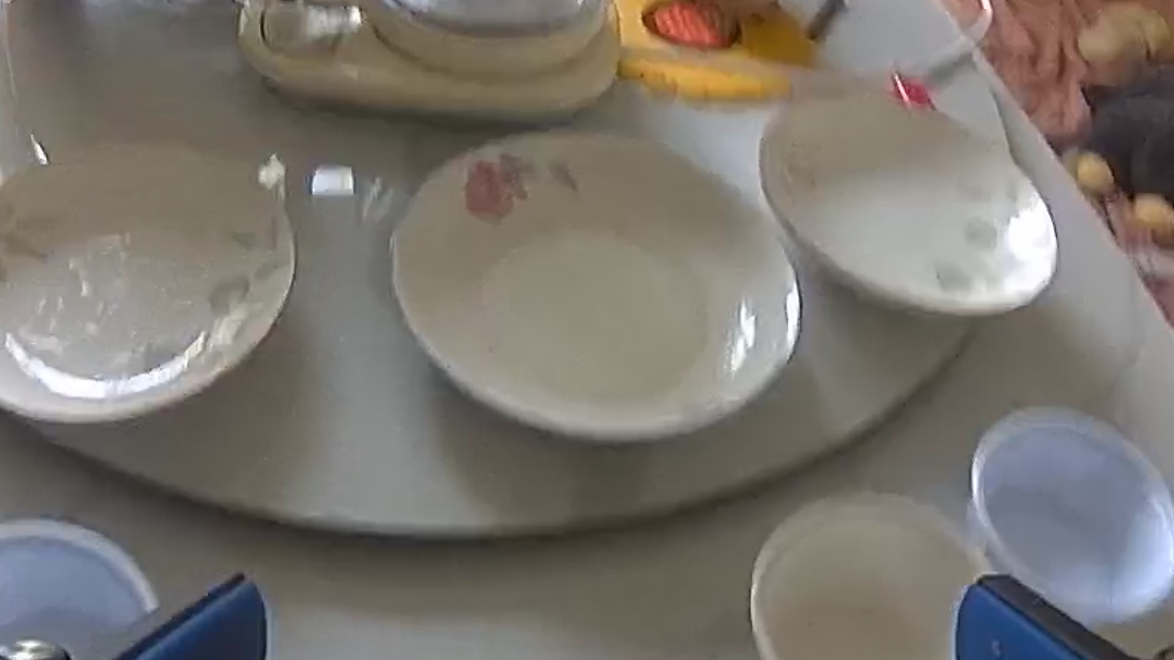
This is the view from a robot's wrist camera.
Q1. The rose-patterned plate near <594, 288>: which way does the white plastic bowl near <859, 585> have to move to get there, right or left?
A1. left

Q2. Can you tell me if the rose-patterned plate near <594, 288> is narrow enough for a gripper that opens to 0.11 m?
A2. No

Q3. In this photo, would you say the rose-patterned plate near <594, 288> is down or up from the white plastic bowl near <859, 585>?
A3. up

